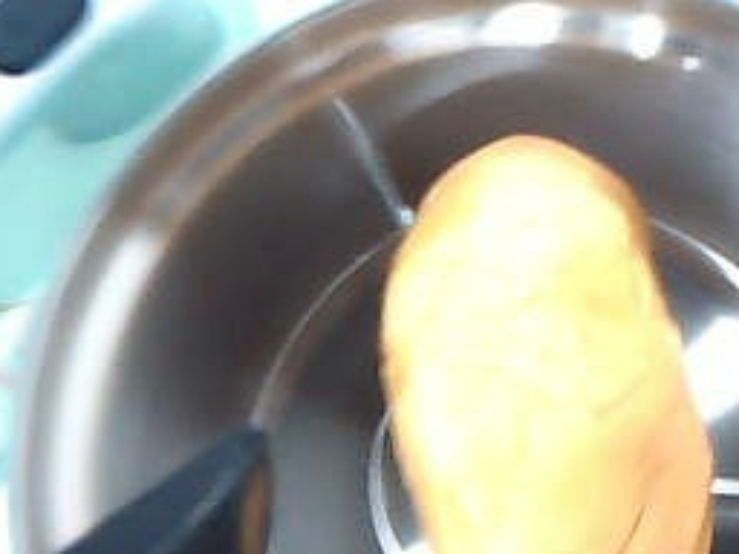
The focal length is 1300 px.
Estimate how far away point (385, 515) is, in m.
0.236
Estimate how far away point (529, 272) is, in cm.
20.6
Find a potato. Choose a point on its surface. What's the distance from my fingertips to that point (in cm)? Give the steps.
Where the fingertips would meet: at (573, 466), depth: about 12.3 cm
Potato: at (549, 434), depth: about 19.7 cm
Ahead = object depth - fingertip depth = 19.7 - 12.3 = 7.4 cm
Right of the fingertips: about -0.3 cm
Down from the fingertips: about 1.3 cm
Distance = sqrt(ahead^2 + right^2 + down^2) = sqrt(7.4^2 + (-0.3)^2 + 1.3^2) = 7.5 cm
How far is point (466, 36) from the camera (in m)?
0.222
